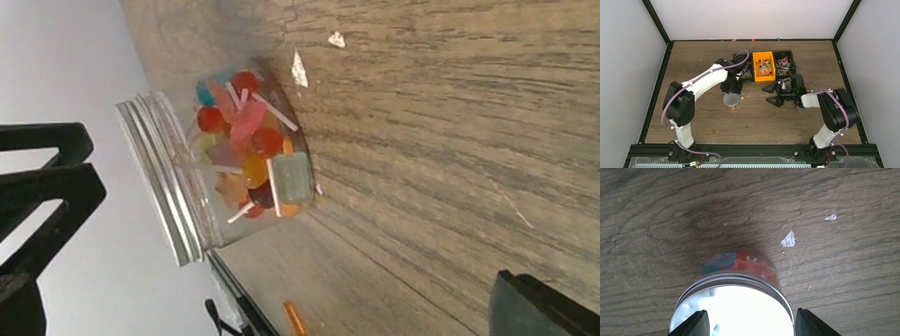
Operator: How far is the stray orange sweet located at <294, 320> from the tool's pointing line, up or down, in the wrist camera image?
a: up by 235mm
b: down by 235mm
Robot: b
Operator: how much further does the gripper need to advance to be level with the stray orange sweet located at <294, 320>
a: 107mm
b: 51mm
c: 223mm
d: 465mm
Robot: c
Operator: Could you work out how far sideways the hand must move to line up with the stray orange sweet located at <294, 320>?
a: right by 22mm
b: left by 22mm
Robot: a
